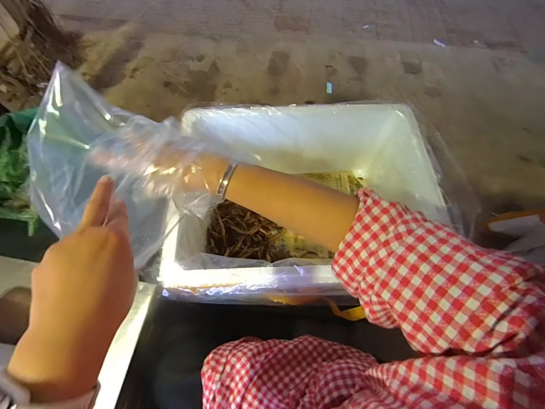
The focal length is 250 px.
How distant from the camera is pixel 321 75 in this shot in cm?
147.8

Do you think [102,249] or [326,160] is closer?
[102,249]

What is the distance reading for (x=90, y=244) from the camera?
20.0 centimetres

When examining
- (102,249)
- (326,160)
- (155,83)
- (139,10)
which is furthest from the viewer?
(139,10)

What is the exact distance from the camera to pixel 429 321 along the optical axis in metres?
0.204

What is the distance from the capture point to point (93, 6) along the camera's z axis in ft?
6.179

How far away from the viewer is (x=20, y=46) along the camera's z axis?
137.4 centimetres

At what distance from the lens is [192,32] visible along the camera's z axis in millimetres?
1578

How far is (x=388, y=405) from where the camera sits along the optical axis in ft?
0.675

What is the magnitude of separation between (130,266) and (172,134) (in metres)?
0.173

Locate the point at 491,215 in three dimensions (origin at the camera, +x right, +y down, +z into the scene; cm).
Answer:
(90.0, 4.7, 103.3)

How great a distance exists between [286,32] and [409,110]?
152.7 centimetres

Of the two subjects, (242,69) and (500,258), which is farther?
(242,69)

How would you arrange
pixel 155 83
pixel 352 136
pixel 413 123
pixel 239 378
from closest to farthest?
pixel 239 378
pixel 413 123
pixel 352 136
pixel 155 83

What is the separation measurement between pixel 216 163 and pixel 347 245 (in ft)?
0.563

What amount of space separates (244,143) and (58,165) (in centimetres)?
44.1

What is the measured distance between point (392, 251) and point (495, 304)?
79 mm

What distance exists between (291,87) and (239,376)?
4.477ft

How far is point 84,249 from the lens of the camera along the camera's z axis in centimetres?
19.7

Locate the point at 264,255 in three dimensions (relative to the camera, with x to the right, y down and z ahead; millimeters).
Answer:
(-23, 153, 762)

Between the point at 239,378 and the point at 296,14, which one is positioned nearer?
the point at 239,378

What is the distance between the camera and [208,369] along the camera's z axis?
434 mm

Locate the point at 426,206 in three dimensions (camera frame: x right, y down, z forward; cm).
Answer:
(34.2, 0.4, 55.9)
